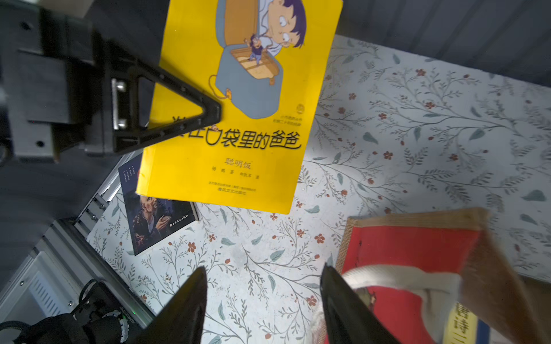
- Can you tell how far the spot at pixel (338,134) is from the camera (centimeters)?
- ~41.2 cm
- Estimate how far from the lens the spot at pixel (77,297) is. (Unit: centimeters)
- ~40.8 cm
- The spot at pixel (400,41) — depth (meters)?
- ~0.438 m
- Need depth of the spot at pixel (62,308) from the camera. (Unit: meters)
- ~0.406 m
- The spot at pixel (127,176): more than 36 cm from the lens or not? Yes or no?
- Yes
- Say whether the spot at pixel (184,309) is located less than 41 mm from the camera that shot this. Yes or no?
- No
